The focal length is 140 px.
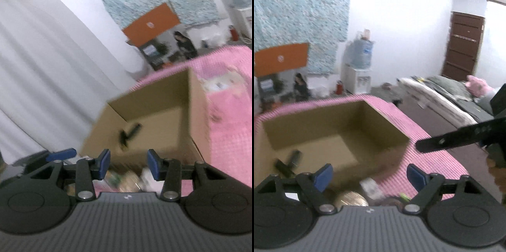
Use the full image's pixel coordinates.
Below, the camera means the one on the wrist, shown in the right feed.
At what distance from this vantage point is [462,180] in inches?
3.17

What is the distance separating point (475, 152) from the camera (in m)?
0.60

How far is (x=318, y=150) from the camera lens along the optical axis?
0.39m

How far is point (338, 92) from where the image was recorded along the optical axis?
187.5 centimetres

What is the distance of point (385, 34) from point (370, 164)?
222.3 centimetres

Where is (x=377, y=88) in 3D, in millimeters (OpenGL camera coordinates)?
(-41, 606, -2286)

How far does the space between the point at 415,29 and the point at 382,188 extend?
2652 millimetres

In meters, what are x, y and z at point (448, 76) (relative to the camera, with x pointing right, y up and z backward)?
(1.587, 1.135, -2.909)

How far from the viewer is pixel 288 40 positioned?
125.0 centimetres

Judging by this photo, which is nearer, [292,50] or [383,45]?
[292,50]

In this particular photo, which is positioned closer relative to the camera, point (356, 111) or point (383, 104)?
point (356, 111)

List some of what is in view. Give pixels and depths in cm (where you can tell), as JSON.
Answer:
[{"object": "brown door", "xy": [463, 46], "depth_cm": 236.8}, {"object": "open cardboard box", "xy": [271, 154], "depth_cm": 30.3}, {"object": "round gold lid", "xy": [351, 199], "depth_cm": 24.2}, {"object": "water dispenser", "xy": [357, 73]}, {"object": "small white packet", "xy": [370, 186], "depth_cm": 27.3}, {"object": "bed", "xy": [446, 92], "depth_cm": 85.8}]

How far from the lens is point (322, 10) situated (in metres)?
1.27

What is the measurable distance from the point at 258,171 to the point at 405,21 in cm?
260.8

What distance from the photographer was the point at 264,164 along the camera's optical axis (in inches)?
8.83

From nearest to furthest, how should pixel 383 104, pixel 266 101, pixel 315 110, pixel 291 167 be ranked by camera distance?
pixel 291 167
pixel 315 110
pixel 383 104
pixel 266 101

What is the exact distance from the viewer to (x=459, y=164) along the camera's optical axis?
436 millimetres

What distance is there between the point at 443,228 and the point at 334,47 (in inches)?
80.40
